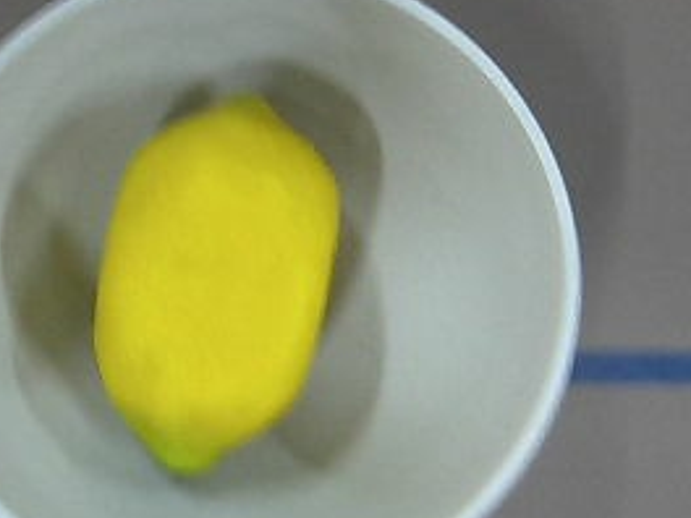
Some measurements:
> Tell me the distance from the viewpoint to point [574, 134]. Answer in cm. Return JSON.
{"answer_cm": 34.3}
> Depth of point [247, 370] from the viewer (cm)? Return JSON.
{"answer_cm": 28.5}
> I need to know which is nearer the camera, point [325, 333] or point [129, 194]. Return JSON.
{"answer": "point [129, 194]"}
> what is distance of point [113, 435] to the camera
Answer in cm. Return JSON.
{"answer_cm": 32.1}
> How far are point [493, 325] and point [325, 333] from each other (cm)? Return JSON.
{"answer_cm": 5.9}
